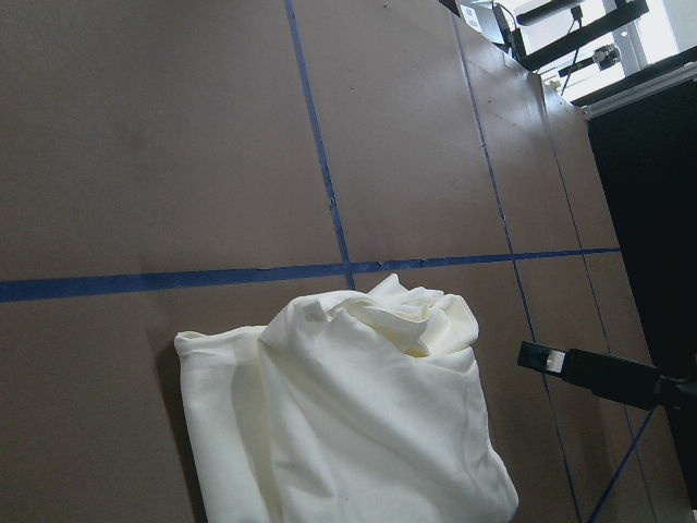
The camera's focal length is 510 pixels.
What's nearer the camera in this picture, point 526,58 or point 489,343?
Point 489,343.
Find the distance between point 267,421 and the camera.
About 32.4 cm.
Tell me the distance between the camera and point 486,500.
About 45.7 cm.
How far back from the lens is point 405,58?
About 63.4 cm.
Checking: how far is point 518,94 from my camera right now?
About 98.7 cm.
Are the camera and point 26,207 less than 10 cm apart?
No.
What's the straight distance from point 486,500 over to point 267,421?
About 24.8 cm.
What's the straight distance from point 26,207 over to point 405,58?
About 50.2 cm.
